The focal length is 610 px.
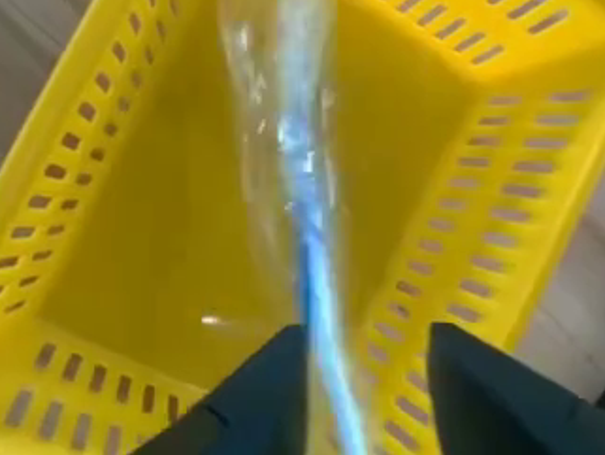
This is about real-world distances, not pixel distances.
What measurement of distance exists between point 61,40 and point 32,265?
6.2 cm

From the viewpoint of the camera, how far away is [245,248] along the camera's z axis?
0.581ft

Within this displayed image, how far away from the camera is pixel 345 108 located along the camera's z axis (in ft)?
0.600

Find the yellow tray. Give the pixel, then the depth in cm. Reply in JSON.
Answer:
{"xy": [6, 308], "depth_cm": 13.5}

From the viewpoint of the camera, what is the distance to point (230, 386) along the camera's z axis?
0.259 ft

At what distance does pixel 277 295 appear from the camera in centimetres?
17.9

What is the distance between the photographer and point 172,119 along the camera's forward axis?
169 millimetres

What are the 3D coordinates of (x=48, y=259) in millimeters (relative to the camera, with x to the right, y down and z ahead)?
(-62, 8, 151)

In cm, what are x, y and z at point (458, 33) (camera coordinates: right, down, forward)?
(4.5, -5.6, 17.5)

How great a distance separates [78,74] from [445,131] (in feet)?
0.382

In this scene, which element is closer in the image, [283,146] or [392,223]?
[283,146]

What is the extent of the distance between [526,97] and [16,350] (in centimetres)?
14.9

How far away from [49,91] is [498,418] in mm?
92

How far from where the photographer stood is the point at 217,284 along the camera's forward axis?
0.175 meters

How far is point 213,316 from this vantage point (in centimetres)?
17.6

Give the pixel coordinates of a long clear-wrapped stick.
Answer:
(306, 259)

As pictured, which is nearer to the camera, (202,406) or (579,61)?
(202,406)

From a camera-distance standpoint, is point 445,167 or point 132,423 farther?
point 445,167

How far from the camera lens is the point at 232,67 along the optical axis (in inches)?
6.65
